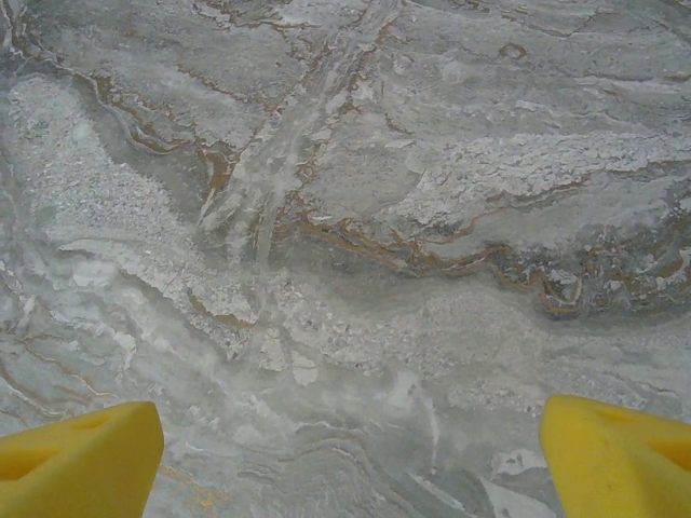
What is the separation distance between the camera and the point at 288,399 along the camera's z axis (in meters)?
0.19

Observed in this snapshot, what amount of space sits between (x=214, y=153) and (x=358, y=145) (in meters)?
0.08

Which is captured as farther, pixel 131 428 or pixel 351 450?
pixel 351 450

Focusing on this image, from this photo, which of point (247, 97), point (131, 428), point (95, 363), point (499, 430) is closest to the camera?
point (131, 428)

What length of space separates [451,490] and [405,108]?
0.622ft

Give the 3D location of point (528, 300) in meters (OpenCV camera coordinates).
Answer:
(0.084, 0.019, 0.195)

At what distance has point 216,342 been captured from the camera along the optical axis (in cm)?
20.4

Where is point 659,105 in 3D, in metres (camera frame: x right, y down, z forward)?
(0.163, -0.081, 0.218)

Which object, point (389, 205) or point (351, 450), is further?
point (389, 205)

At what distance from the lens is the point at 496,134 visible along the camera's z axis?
22.2 cm

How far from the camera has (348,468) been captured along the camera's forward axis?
18.2cm

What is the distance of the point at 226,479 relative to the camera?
0.608ft

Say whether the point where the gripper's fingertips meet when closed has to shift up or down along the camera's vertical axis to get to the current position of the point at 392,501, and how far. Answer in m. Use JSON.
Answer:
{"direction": "down", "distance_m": 0.067}

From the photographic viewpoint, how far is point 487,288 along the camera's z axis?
199 mm

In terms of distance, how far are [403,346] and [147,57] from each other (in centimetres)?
23.6

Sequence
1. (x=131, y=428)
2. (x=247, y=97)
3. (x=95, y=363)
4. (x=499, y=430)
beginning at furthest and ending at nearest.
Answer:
(x=247, y=97) → (x=95, y=363) → (x=499, y=430) → (x=131, y=428)

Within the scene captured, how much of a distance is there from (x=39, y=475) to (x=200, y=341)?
0.14m

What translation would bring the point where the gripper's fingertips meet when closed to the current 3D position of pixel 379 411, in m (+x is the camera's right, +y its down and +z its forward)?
(0.013, 0.032, 0.094)

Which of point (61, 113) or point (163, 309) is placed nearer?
point (163, 309)

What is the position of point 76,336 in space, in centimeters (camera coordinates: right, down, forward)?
(-13.8, 3.9, 21.2)

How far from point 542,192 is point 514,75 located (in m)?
0.07

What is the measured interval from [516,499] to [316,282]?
0.417 feet

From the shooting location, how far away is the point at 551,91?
0.23m

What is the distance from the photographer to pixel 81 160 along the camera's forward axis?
0.24 metres

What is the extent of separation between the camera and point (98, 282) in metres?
0.22

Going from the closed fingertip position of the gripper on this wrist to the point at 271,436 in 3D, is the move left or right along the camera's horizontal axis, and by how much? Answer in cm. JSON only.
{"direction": "left", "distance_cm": 3.5}

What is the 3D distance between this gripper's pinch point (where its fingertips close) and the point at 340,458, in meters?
0.10
